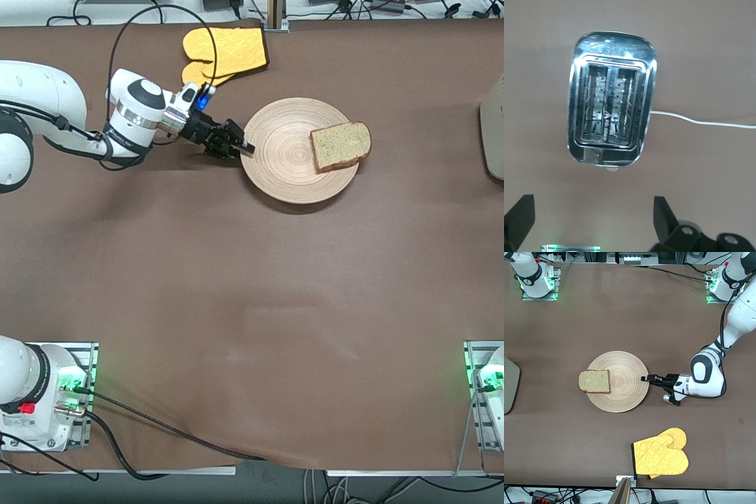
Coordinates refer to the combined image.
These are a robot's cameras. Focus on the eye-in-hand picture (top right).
Input: Which horizontal and vertical shift centers the end effector on the toaster located at x=610, y=123, in centimeters? A rough figure will do. Don't use digits.
Output: Right by two centimetres and up by four centimetres
